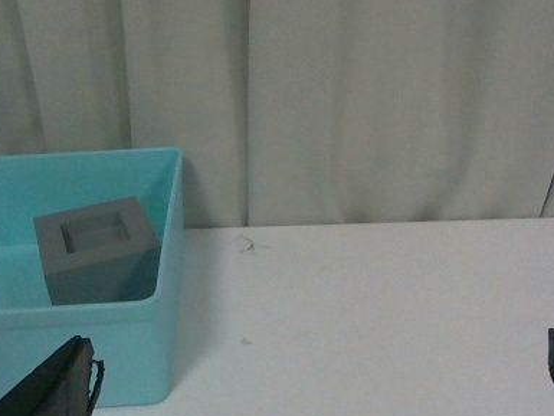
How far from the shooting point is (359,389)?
1.425ft

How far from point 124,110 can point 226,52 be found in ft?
0.39

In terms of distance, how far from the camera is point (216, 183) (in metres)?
0.59

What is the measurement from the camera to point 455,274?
21.90 inches

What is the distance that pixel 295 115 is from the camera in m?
0.55

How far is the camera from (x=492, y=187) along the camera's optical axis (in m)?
0.62

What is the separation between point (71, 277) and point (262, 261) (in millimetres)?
203

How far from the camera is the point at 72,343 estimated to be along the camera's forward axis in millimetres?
94

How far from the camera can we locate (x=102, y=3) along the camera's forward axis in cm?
49.4

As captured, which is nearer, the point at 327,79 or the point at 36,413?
the point at 36,413

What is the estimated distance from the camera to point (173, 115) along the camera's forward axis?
1.788 ft

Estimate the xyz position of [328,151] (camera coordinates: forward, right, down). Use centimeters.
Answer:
(57.7, 5.1, -5.6)

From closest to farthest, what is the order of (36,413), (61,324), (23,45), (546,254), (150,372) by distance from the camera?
(36,413) → (61,324) → (150,372) → (23,45) → (546,254)

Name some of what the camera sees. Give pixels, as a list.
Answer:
- box [12, 343]

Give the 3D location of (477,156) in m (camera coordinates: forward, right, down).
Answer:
(0.595, 0.205, -0.053)

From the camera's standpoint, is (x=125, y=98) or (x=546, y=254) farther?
(x=546, y=254)

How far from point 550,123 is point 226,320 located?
0.37m

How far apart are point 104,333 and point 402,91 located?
35.4 centimetres
